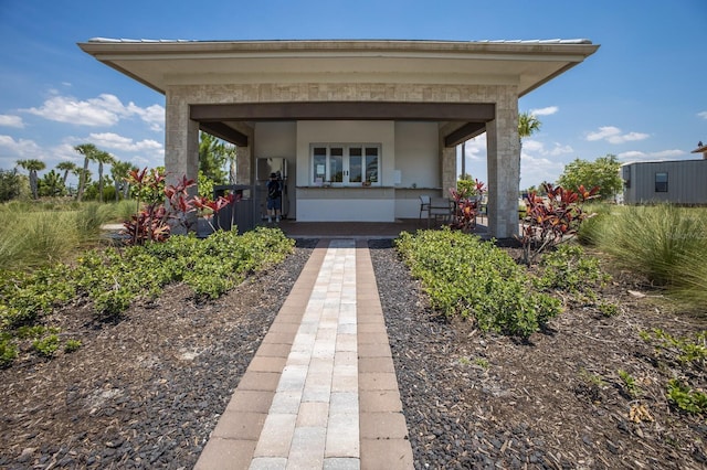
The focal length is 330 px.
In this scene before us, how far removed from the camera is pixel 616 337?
265 cm

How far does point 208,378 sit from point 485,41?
7.02 m

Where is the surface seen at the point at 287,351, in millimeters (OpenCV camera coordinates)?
(-478, 847, 2428)

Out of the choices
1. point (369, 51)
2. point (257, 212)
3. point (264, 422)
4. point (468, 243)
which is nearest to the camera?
point (264, 422)

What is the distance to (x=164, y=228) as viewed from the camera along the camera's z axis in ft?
17.6

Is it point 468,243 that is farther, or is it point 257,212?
point 257,212

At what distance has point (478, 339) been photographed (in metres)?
2.60

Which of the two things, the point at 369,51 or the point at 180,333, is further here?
the point at 369,51

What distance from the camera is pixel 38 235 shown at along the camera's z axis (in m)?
4.63

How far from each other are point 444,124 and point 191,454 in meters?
12.0

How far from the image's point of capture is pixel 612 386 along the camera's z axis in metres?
2.02

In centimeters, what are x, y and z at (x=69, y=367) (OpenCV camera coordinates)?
(-189, 88, 222)

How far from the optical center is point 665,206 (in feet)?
16.6

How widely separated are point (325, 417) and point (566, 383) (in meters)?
1.49

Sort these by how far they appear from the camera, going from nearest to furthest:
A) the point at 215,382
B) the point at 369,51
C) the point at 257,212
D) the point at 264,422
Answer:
the point at 264,422, the point at 215,382, the point at 369,51, the point at 257,212

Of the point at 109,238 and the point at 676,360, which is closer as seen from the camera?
the point at 676,360

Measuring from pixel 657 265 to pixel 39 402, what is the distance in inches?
217

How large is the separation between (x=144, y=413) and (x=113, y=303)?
1.56 m

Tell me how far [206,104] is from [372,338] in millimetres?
7324

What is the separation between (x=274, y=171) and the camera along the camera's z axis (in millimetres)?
12258

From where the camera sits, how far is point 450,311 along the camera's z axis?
9.57 ft

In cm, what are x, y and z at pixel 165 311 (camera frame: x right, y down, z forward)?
(-175, 71, 310)

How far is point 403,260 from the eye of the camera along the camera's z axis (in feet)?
17.0
